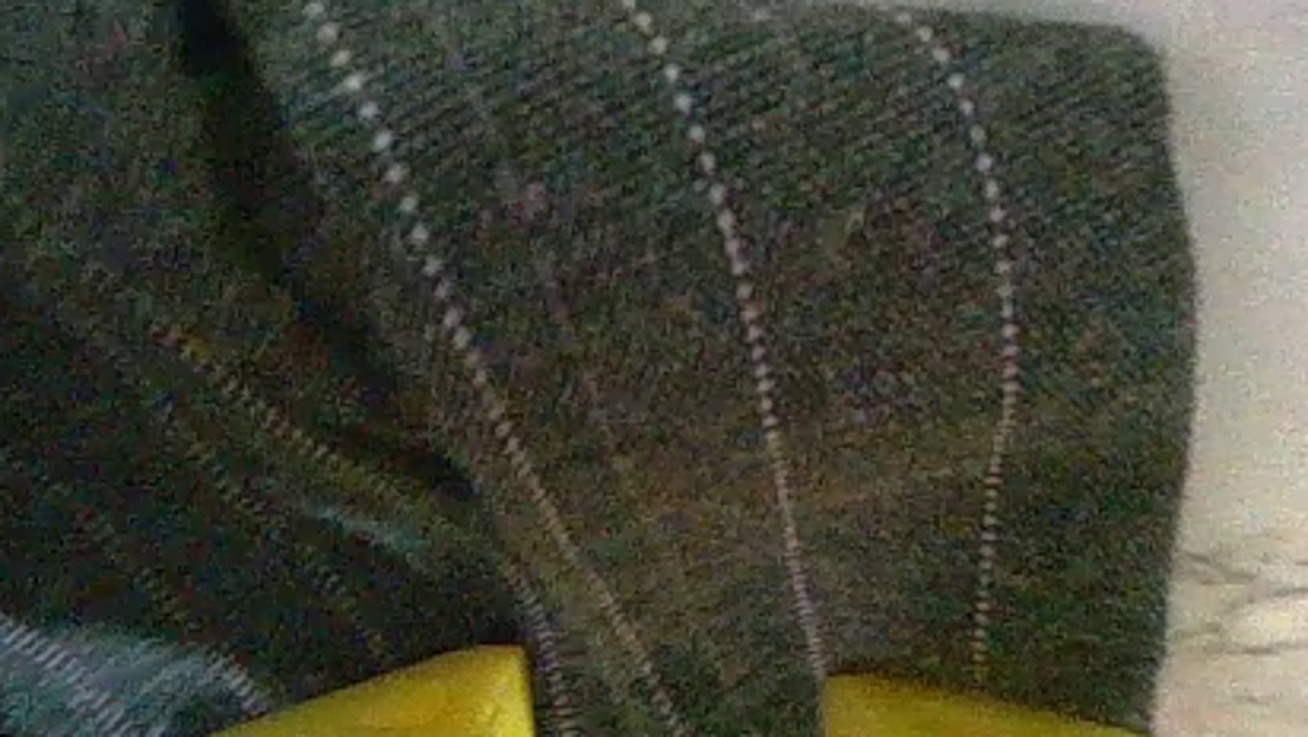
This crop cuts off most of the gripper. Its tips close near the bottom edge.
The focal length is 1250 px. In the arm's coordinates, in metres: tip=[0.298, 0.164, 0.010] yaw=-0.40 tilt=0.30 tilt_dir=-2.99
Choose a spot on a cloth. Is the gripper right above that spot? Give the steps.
Cloth: at (188, 347)
Spot straight below the gripper: (693, 715)
Error right in the picture ≈ -0.028 m
Error up in the picture ≈ 0.037 m
Picture right, in the arm's axes = (cos(yaw), sin(yaw)) = (cos(-0.40), sin(-0.40)) = (0.921, -0.389)
Picture up, in the arm's axes = (-sin(yaw), cos(yaw)) = (0.389, 0.921)
Move = error right * picture right + error up * picture up = -0.028 * (0.921, -0.389) + 0.037 * (0.389, 0.921) = (-0.011, 0.045) m
Goal = tip + move = (0.298, 0.164) + (-0.011, 0.045) = (0.287, 0.209) m
Length of the move = sqrt((-0.011)^2 + 0.045^2) = 0.046 m
Lined up (within 0.02 m)? 0.046 >= 0.02, so no
